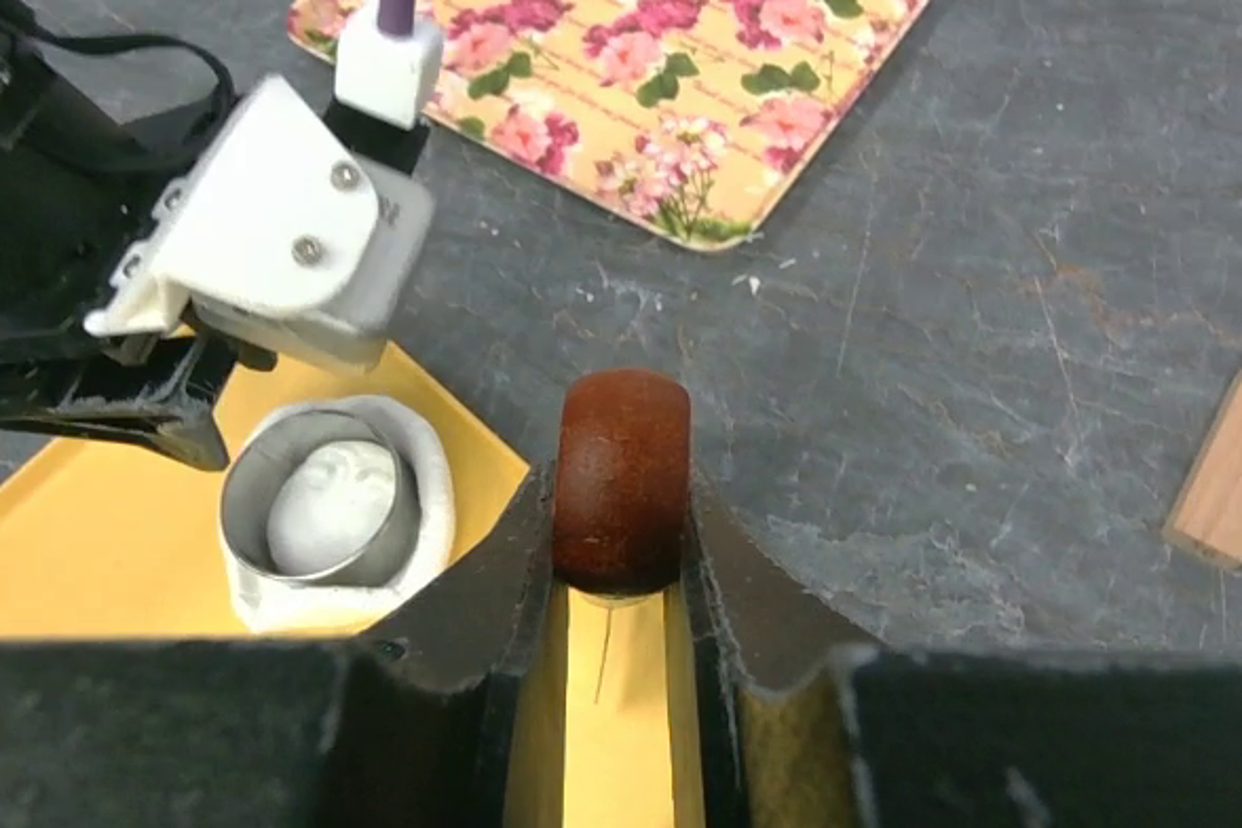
Q1. If a robot cleared objects in order of distance from the camera, nearest first, would the brown knob located at (619, 467) be cleared before the wooden block located at (1240, 463)?
(1) no
(2) yes
A1. 2

Q2. If someone at the camera is told to take the rightmost of the two, which do they pick, the wooden block located at (1240, 463) or the brown knob located at (619, 467)?
(1) the wooden block
(2) the brown knob
A2. 1

Q3. In image pixel coordinates, with x growing rightward, does the wooden block located at (1240, 463) have a smaller x value than the brown knob located at (619, 467)?
(1) yes
(2) no
A3. 2

